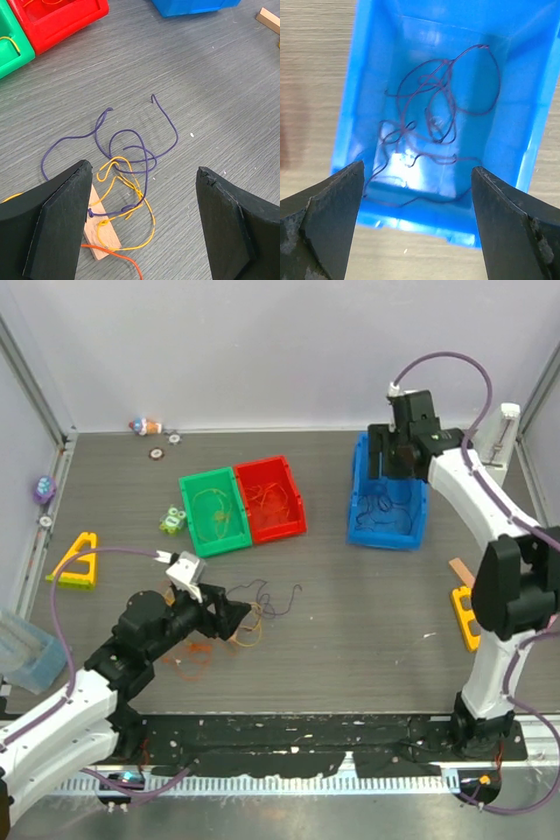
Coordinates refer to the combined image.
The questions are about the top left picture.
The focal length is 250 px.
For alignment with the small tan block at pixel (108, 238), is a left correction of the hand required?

Yes

